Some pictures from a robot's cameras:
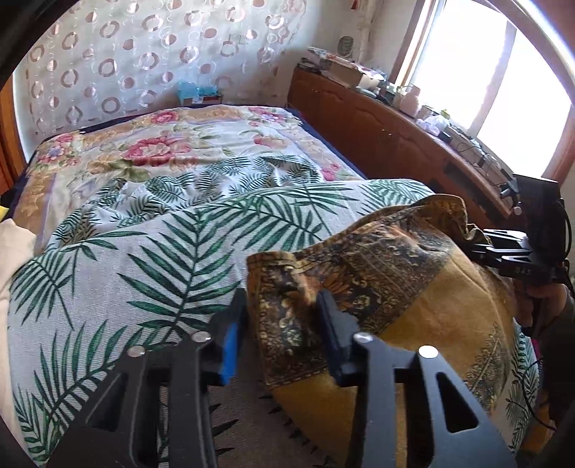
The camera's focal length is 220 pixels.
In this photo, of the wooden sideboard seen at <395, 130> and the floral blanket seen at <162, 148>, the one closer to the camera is the floral blanket.
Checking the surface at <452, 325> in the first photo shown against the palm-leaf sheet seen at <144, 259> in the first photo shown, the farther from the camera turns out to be the palm-leaf sheet seen at <144, 259> in the first photo shown.
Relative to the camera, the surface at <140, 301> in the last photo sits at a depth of 4.2 inches.
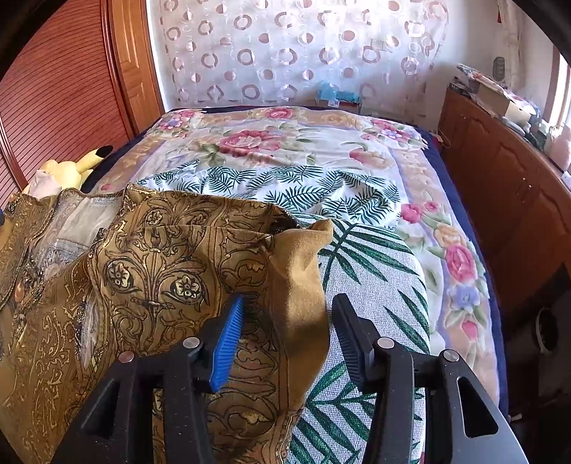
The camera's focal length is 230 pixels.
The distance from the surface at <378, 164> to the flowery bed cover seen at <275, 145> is 15.0 inches.
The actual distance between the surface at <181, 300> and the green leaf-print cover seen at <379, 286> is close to 4.6 inches.
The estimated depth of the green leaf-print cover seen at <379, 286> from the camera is 4.8 inches.
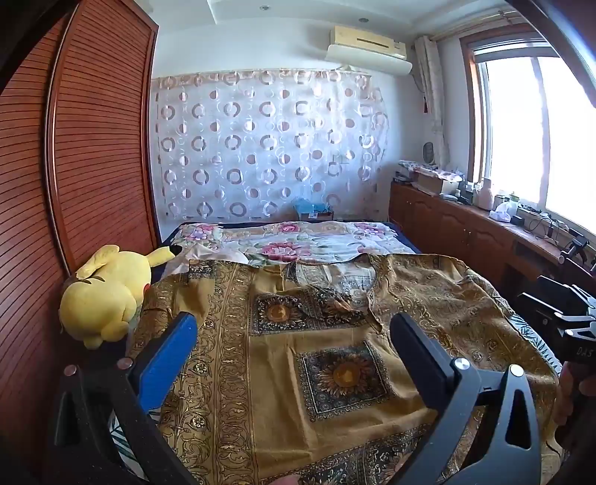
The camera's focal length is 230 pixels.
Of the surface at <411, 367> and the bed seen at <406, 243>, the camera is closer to the surface at <411, 367>.
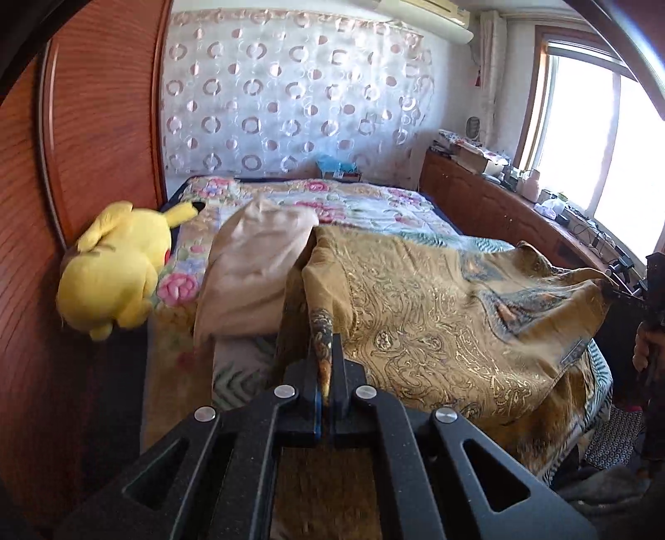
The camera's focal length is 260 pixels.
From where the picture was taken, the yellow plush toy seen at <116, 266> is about 15.1 inches away.
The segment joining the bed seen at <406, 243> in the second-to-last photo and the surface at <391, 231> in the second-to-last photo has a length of 6.5 inches.
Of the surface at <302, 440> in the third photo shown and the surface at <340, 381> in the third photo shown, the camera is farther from the surface at <340, 381> in the third photo shown.
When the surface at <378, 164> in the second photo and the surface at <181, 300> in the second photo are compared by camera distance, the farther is the surface at <378, 164> in the second photo.
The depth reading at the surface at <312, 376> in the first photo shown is 3.5 inches.
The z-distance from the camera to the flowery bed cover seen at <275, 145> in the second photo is 32.1 inches.
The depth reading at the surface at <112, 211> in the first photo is 15.8 inches.
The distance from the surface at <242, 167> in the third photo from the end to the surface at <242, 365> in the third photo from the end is 26.1 inches.
